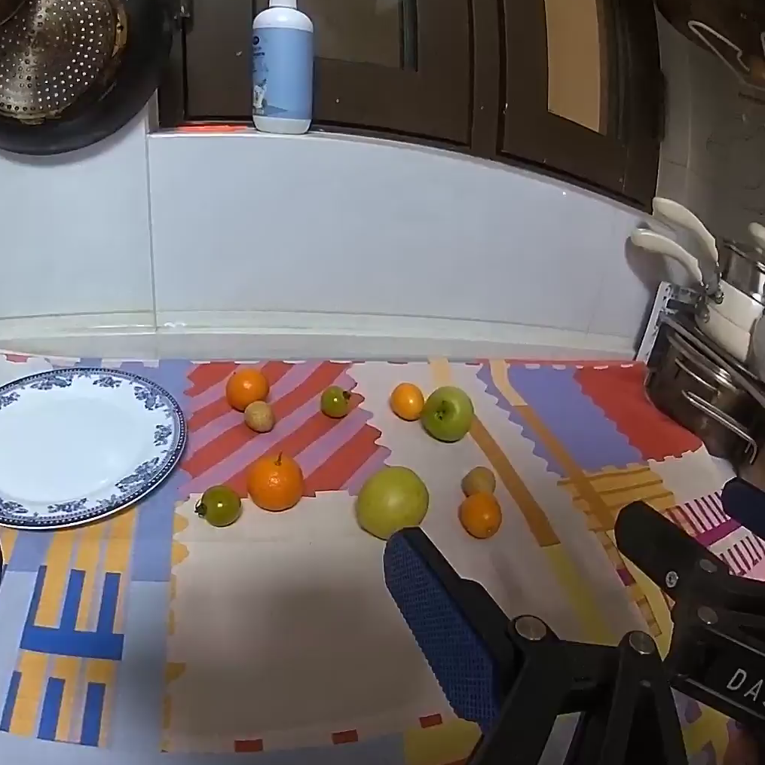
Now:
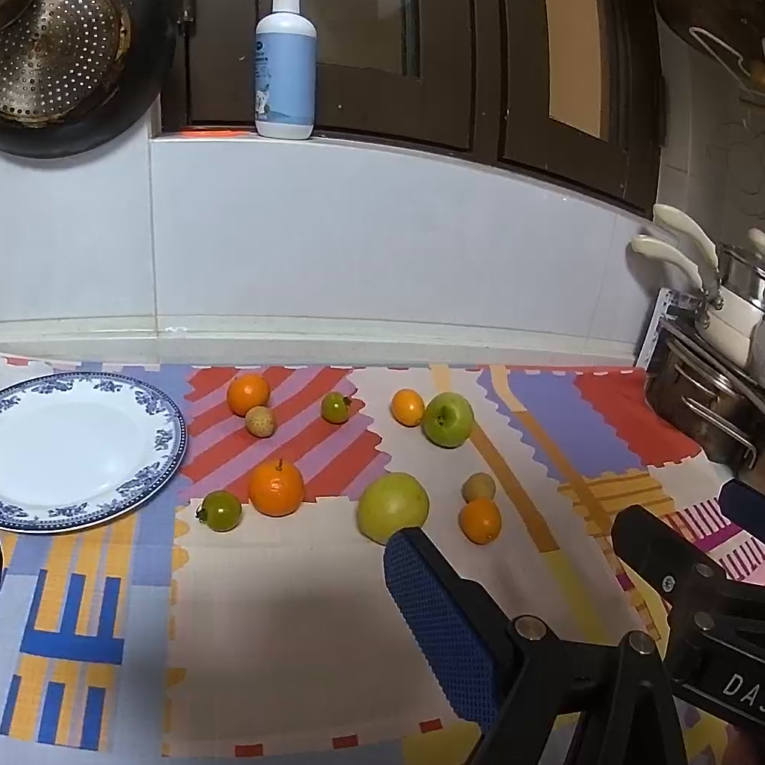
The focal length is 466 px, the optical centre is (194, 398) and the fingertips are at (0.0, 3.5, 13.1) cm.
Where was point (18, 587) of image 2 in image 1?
[18, 583]
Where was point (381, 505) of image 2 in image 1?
[380, 499]
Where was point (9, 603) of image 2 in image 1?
[9, 599]
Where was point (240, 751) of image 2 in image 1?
[239, 746]
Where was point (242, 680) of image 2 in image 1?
[241, 675]
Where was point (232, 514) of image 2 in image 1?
[231, 509]
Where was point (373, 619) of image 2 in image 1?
[372, 615]
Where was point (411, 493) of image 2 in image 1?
[411, 487]
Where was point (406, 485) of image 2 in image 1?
[406, 479]
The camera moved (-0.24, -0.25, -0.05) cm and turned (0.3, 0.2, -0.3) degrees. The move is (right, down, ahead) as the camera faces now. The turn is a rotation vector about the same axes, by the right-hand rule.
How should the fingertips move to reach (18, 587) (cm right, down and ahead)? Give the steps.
Same point in image 1: (18, 583)
Lens distortion: too large to triangulate
Depth ≈ 26.6 cm
Right of the camera ≈ -11.3 cm
Down from the camera ≈ 12.2 cm
From the fingertips = (right, down, depth) - fingertips = (-11.3, 12.2, 26.6) - (0.0, 3.5, 13.1) = (-11.3, 8.7, 13.5) cm
Would the fingertips close on that exact spot? no
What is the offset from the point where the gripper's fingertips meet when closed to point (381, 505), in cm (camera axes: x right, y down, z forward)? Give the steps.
Same point in image 1: (380, 499)
Lens distortion: too large to triangulate
Depth ≈ 29.2 cm
Right of the camera ≈ 12.7 cm
Down from the camera ≈ 7.3 cm
From the fingertips = (right, down, depth) - fingertips = (12.7, 7.3, 29.2) - (0.0, 3.5, 13.1) = (12.7, 3.8, 16.1) cm
Would the fingertips close on that exact spot? no
